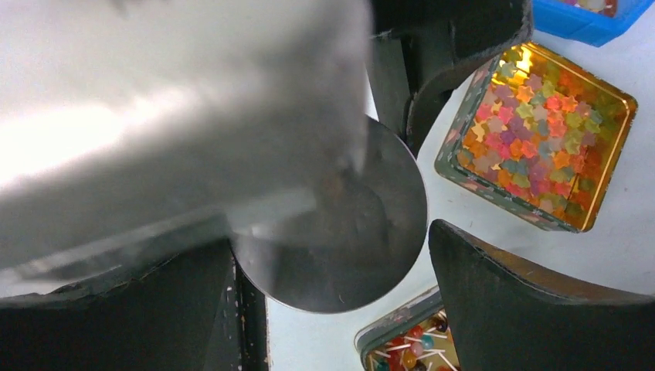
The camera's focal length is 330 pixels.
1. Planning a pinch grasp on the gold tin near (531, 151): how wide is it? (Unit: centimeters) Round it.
about 18 centimeters
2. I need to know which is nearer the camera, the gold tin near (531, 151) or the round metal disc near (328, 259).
the round metal disc
